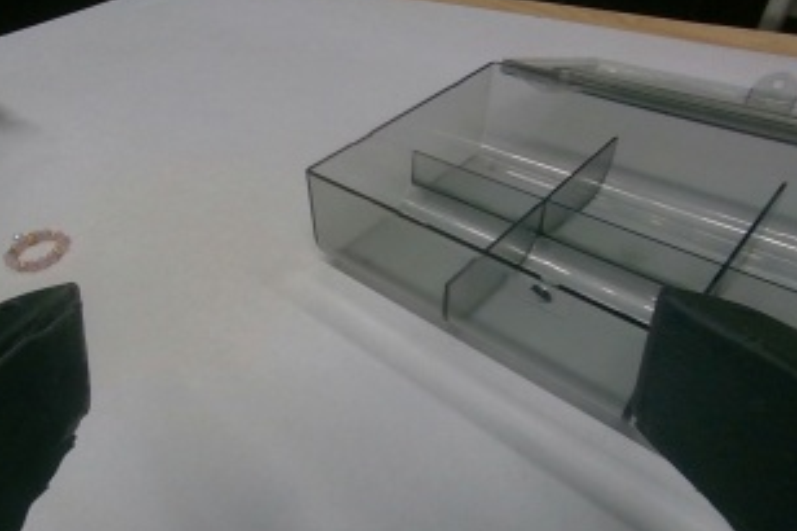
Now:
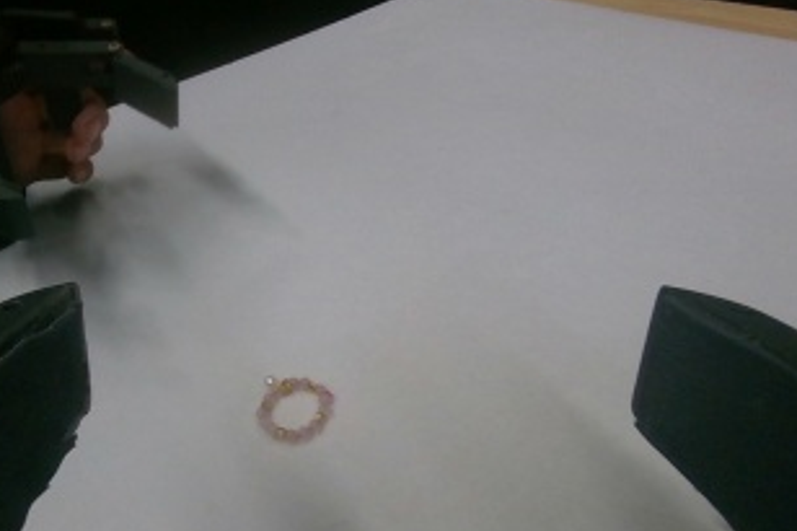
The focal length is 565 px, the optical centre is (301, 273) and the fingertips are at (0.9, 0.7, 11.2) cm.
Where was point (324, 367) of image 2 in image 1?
[66, 222]
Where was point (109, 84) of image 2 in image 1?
out of view
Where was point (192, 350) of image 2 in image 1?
out of view
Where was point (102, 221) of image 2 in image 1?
out of view
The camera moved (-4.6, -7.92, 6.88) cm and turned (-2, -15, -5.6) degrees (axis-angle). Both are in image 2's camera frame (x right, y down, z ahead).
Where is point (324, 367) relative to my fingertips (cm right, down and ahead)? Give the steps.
Same point in image 1: (66, 222)
Lens distortion: small
Without the rotation = (66, 222) rotated by (2, 15, 5.6) degrees = (231, 192)
Shift in y = 192 - 367 = -175 px
Pixels from centre = 192 - 273 = -81 px
Depth = (focal length × move down - pixels from centre × move ahead) / shift = (565 × (-7.92) - (-81) × 6.88) / (-175) = (-4474.8 - (-557.28)) / (-175) = -3917.52 / (-175) = 22.4 cm
Right of the camera = (x - centre x) × depth / focal length = (324 - 301) × 22.4 / 565 = 0.9 cm
Down from the camera = (y - centre y) × depth / focal length = (367 - 273) × 22.4 / 565 = 3.7 cm
Offset = (right, down, depth) - fingertips = (0.9, 3.7, 22.4) - (0.9, 0.7, 11.2) = (0.0, 3.0, 11.2) cm
Would closing now pinch that exact spot? no
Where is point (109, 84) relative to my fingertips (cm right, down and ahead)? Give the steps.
Same point in image 1: out of view, so can't triangulate
Estimated depth ≈ 27.5 cm
Right of the camera = (x - centre x) × depth / focal length = (109 - 301) × 27.5 / 565 = -9.3 cm
Down from the camera = (y - centre y) × depth / focal length = (84 - 273) × 27.5 / 565 = -9.2 cm
Offset = (right, down, depth) - fingertips = (-9.3, -9.2, 27.5) - (0.9, 0.7, 11.2) = (-10.2, -9.9, 16.3) cm
Would closing now pinch that exact spot? no
